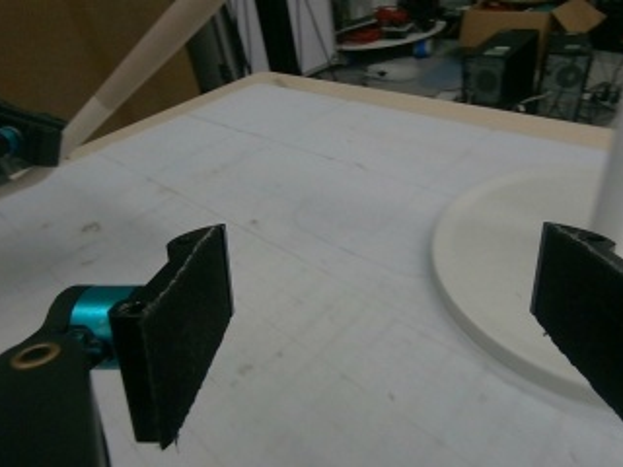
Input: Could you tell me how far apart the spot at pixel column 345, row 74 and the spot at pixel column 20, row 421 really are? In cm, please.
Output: 292.0
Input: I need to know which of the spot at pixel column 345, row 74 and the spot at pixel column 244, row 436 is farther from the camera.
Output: spot at pixel column 345, row 74
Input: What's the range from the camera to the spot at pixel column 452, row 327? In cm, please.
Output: 23.9
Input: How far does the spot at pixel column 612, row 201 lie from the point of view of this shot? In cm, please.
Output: 22.7
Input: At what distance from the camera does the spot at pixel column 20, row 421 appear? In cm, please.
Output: 5.1
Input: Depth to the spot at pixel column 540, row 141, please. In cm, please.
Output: 39.2
